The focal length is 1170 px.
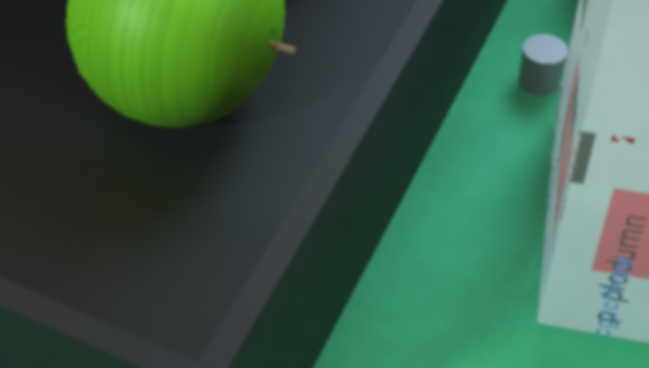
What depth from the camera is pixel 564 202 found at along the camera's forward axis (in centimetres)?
35.5

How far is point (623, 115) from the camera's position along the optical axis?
321 millimetres

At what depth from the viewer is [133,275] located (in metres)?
0.40

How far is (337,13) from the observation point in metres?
0.49

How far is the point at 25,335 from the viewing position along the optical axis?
31.5cm

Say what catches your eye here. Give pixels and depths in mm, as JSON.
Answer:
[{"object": "cap", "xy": [543, 64], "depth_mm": 454}]

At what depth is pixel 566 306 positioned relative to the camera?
0.39 meters
